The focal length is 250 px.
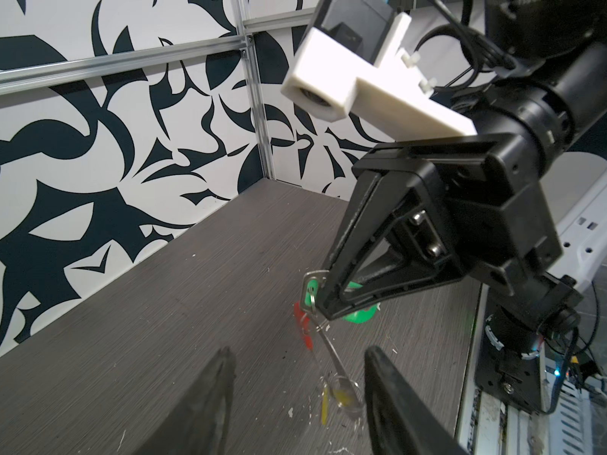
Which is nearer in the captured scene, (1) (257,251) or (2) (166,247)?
(1) (257,251)

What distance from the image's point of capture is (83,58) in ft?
1.58

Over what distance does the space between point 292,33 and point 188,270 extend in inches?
25.52

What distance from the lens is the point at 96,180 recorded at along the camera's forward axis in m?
0.56

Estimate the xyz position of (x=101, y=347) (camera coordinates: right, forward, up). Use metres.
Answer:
(-0.382, 0.478, -0.211)

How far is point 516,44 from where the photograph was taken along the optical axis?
127 millimetres

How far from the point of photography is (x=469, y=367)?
396 millimetres

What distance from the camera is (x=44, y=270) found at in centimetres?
52.6

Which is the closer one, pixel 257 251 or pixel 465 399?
pixel 465 399

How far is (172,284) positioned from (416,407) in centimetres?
62.1

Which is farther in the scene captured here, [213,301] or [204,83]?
[204,83]

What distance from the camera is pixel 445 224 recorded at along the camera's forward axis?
0.430ft

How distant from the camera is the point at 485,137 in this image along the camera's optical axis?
0.11m

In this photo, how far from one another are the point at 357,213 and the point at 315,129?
707mm

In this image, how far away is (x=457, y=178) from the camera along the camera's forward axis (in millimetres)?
123

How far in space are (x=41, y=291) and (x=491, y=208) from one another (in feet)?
2.54

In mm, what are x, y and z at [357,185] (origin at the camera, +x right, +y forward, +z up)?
(34, 157, 24)
